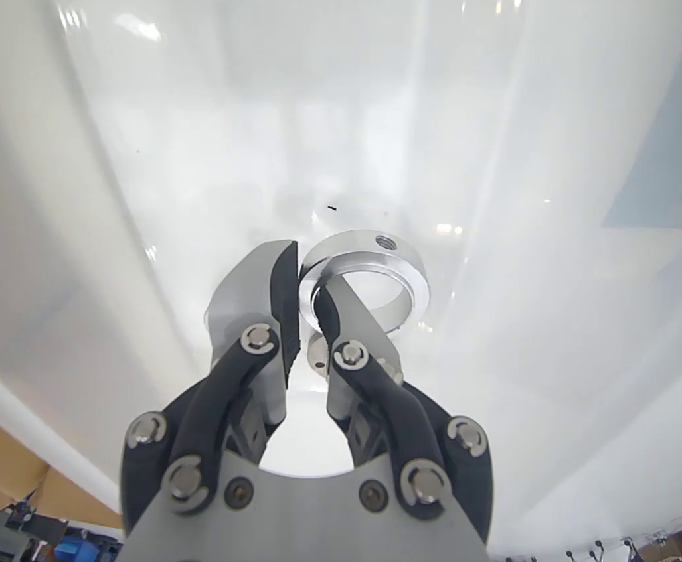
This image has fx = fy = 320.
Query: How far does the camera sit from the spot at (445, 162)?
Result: ~0.142 meters
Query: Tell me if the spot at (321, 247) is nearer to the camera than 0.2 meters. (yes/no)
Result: yes
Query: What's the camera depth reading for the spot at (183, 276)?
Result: ~0.178 meters
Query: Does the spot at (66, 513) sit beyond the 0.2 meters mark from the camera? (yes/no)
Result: yes
